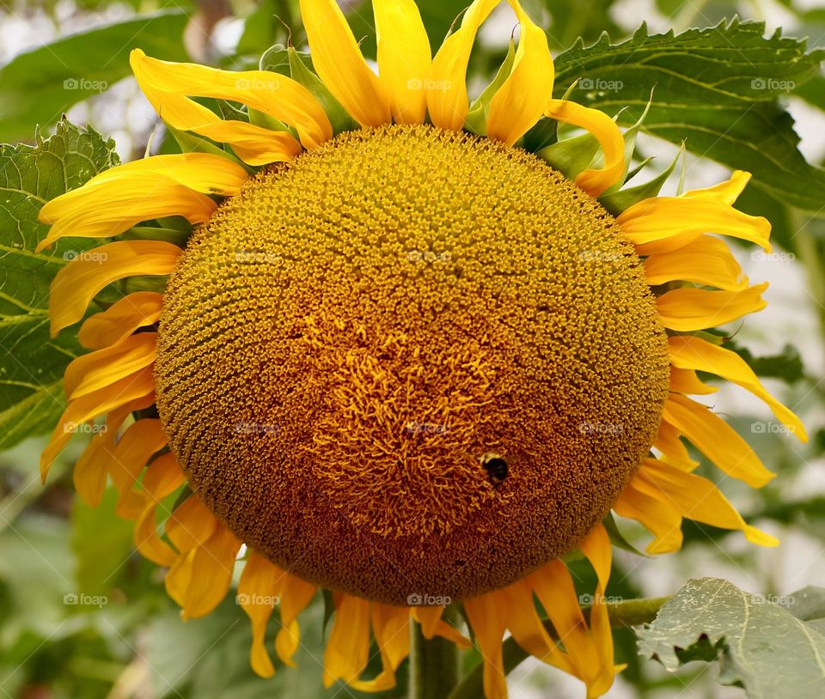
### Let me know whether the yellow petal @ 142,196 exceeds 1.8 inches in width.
no

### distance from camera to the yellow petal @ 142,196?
22.7 inches

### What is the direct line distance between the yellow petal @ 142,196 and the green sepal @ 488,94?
6.0 inches

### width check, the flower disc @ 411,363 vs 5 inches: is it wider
yes

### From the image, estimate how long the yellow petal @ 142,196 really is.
3.5 inches

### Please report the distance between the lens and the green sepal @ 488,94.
22.5 inches

